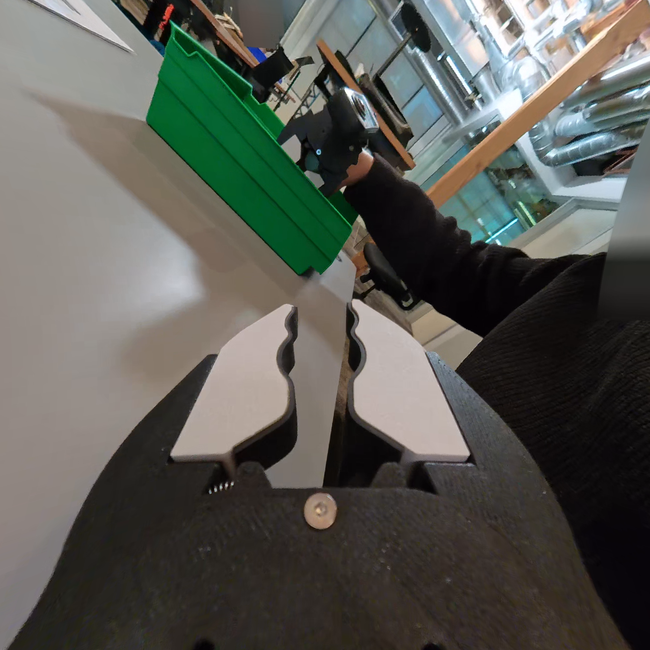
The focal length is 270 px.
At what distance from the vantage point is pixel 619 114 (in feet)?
6.824

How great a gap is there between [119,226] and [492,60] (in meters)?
5.165

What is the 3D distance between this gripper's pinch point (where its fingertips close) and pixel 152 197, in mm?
225

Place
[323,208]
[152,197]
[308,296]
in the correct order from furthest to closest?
[308,296], [323,208], [152,197]

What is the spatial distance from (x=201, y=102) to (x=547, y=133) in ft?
13.961

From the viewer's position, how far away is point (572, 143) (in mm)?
2954

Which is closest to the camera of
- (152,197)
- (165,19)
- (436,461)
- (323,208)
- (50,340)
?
(436,461)

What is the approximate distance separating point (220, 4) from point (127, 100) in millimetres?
4149

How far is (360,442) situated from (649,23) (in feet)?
11.743

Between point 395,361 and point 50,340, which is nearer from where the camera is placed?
point 395,361

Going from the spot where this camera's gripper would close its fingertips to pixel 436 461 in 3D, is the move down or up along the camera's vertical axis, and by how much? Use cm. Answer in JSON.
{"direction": "down", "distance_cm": 4.1}

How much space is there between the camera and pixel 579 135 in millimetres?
2997

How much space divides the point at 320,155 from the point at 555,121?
4229 mm

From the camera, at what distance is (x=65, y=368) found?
0.425 feet

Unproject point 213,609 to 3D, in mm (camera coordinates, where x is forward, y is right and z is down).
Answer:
(39, -16, 41)

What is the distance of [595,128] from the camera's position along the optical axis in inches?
99.99

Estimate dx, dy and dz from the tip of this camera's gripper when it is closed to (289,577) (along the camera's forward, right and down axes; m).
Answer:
(-0.102, -0.005, 0.049)

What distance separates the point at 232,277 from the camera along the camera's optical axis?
0.273 m

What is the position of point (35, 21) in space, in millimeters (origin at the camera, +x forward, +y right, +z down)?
(289, -308, -322)

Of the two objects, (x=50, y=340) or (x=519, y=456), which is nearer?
(x=519, y=456)

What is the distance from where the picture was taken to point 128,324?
0.165 m

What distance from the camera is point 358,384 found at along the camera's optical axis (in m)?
0.081

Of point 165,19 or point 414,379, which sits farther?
point 165,19

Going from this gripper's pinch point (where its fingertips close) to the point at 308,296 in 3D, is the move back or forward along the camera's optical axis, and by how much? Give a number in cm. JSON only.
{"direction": "forward", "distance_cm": 23.3}

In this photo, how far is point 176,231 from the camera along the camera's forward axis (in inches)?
9.94

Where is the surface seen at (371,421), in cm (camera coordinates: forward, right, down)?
(7.0, 1.2, 2.5)

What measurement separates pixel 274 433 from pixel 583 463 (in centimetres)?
29.7
